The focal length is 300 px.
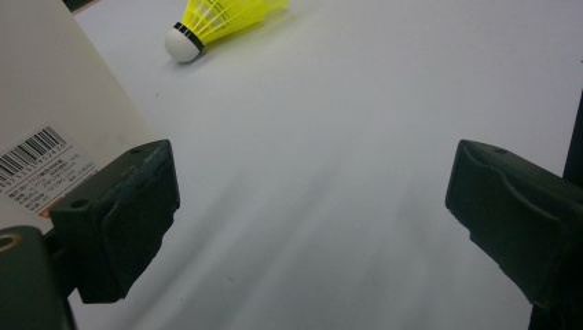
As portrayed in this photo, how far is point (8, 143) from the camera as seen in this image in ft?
0.32

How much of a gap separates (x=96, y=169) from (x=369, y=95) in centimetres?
14.7

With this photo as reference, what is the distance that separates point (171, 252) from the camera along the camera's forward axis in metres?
0.14

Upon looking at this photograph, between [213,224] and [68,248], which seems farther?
[213,224]

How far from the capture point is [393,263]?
0.383 ft

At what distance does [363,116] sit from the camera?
0.559 ft

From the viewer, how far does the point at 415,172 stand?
0.14 metres

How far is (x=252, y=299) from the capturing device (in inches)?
4.65

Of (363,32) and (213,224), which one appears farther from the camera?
(363,32)

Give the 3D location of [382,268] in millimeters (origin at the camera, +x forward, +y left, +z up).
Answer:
(116, -36, -40)

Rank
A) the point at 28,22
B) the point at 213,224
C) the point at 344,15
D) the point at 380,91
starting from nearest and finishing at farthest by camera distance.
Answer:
1. the point at 28,22
2. the point at 213,224
3. the point at 380,91
4. the point at 344,15

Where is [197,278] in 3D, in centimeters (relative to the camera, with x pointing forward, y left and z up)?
(12.8, 4.0, -4.9)

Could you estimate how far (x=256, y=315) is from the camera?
0.11 m

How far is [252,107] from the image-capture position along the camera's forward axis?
7.63 inches

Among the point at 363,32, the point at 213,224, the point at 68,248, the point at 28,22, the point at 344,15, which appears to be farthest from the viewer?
the point at 344,15

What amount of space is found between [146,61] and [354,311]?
0.858 ft

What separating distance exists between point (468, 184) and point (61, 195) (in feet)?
0.47

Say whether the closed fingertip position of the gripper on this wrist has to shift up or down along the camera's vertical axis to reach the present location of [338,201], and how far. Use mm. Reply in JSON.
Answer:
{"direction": "down", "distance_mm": 21}

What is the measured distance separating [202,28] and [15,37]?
5.96 inches

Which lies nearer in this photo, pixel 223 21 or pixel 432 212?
pixel 432 212

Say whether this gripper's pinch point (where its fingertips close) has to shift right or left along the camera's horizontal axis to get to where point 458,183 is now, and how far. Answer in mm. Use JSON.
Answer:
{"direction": "right", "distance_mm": 44}

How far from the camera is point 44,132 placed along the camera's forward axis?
10.5 centimetres

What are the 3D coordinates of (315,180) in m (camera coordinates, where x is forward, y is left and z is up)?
(0.149, -0.012, -0.008)

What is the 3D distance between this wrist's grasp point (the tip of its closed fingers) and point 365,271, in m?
0.05

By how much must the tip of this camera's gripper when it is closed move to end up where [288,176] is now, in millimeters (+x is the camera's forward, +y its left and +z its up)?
(46, 6, -10)

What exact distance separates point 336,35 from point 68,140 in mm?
192

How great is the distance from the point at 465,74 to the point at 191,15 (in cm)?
19.9
